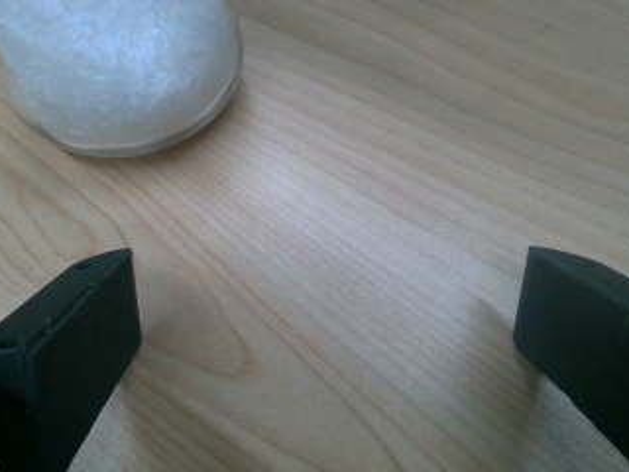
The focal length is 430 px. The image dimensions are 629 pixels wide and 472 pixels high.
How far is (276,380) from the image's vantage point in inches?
4.44

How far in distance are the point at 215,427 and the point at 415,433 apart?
1.99 inches

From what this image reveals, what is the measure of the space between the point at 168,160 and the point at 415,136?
0.295 feet

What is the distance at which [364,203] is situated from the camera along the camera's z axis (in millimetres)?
144

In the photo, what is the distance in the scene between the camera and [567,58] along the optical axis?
0.625ft

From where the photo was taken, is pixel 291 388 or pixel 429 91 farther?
pixel 429 91

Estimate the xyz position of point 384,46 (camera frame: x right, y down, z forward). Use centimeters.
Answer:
(3.0, -8.2, 18.6)

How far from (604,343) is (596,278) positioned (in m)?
0.012

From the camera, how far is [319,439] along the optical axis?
0.107 m

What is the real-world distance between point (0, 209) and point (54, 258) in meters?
0.028

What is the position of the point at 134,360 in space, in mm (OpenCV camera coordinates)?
(-49, 34, 112)

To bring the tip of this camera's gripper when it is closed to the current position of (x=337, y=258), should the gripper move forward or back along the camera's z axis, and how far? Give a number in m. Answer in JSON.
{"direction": "forward", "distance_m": 0.020}

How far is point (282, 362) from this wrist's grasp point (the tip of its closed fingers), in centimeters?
2.9

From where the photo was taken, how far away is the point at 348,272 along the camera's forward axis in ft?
0.428

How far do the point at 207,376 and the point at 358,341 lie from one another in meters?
0.042

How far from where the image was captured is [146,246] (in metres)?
0.129

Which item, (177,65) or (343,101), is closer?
(177,65)

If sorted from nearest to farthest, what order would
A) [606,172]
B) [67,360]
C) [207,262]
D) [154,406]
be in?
[67,360], [154,406], [207,262], [606,172]

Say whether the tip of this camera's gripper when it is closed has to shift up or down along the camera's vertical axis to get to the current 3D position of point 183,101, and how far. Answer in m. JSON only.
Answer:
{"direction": "up", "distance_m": 0.049}

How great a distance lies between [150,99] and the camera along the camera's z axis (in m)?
0.124

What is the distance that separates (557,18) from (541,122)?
7.2cm

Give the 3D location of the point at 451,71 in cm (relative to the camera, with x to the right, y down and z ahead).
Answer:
(5.6, -6.8, 18.1)

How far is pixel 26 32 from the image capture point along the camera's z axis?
0.108 m

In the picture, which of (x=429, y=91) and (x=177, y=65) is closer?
(x=177, y=65)

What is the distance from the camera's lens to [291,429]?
107 mm

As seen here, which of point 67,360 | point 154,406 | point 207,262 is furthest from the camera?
point 207,262

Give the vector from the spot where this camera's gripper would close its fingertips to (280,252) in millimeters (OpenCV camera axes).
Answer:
(-12, -1, 19)
